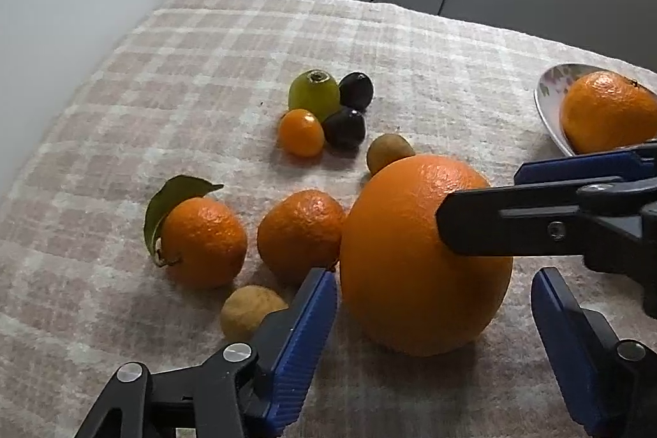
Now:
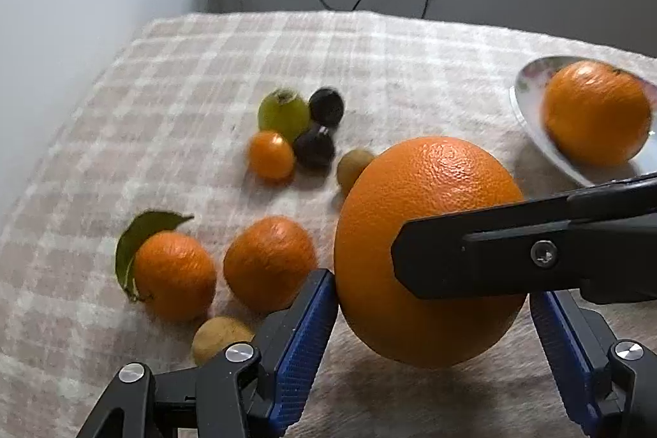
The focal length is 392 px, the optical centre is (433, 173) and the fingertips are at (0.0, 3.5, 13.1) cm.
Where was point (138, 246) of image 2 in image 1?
[170, 209]
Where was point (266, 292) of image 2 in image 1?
[302, 261]
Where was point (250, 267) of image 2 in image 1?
[290, 235]
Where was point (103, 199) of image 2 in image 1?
[123, 163]
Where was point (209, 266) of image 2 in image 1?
[242, 235]
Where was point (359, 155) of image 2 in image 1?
[391, 139]
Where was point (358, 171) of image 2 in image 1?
[385, 158]
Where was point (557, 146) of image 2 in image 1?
[574, 149]
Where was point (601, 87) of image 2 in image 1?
[620, 97]
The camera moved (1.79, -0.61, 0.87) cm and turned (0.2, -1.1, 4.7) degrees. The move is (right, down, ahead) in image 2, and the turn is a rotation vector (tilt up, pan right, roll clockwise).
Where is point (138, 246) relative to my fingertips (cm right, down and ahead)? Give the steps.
Same point in image 1: (170, 209)
Lens distortion: too large to triangulate
Depth by eye: about 12.4 cm
Right of the camera: about -12.0 cm
Down from the camera: about 3.0 cm
From the fingertips = (right, down, depth) - fingertips = (-12.0, 3.0, 12.4) - (0.0, 3.5, 13.1) = (-12.0, -0.5, -0.7) cm
If I closed now, would that point be between the fingertips? no
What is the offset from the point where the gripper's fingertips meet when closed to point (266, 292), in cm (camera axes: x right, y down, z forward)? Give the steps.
Same point in image 1: (302, 261)
Lens distortion: too large to triangulate
Depth by eye: about 13.2 cm
Right of the camera: about -6.3 cm
Down from the camera: about 4.5 cm
From the fingertips = (right, down, depth) - fingertips = (-6.3, 4.5, 13.2) - (0.0, 3.5, 13.1) = (-6.3, 1.0, 0.1) cm
If I closed now, would that point be between the fingertips? no
